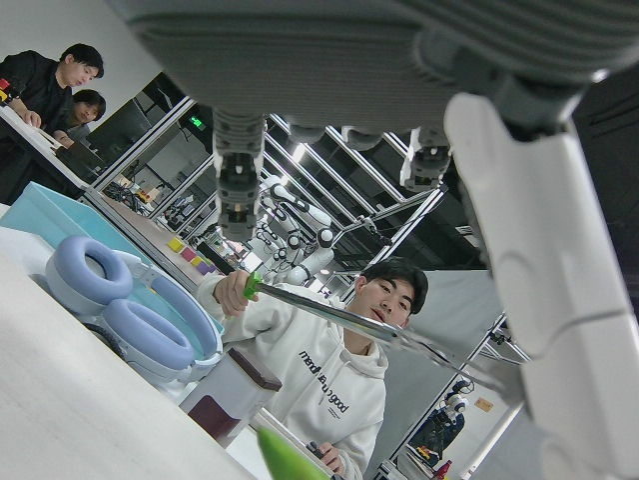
closer: point <530, 32> or point <266, 350> = point <530, 32>
point <314, 357>-point <220, 61> closer to camera = point <220, 61>
d(point <314, 357>, point <535, 337>) (metres) = 1.055
range to point <235, 422> (metres) = 0.508
deeper of point <535, 337> and point <166, 355> = point <166, 355>
point <220, 61> → point <266, 350> length (metres) = 1.058
